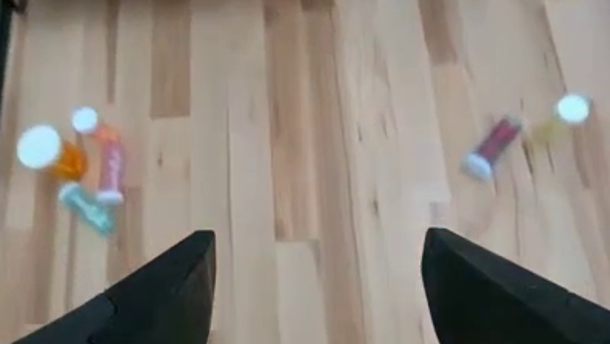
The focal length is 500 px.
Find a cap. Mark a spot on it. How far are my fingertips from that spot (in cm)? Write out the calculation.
Where the fingertips would meet: at (320, 251), depth ≈ 10.9 cm
Cap: at (40, 141), depth ≈ 48.9 cm
Forward = object depth - fingertip depth = 48.9 - 10.9 = 38.0 cm
Right of the fingertips ≈ -24.0 cm
Down from the fingertips ≈ -4.4 cm
Total distance = sqrt(forward^2 + right^2 + down^2) = sqrt(38.0^2 + (-24.0)^2 + (-4.4)^2) = 45.2 cm
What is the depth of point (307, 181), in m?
0.51
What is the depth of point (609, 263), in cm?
45.1
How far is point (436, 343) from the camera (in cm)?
45.0
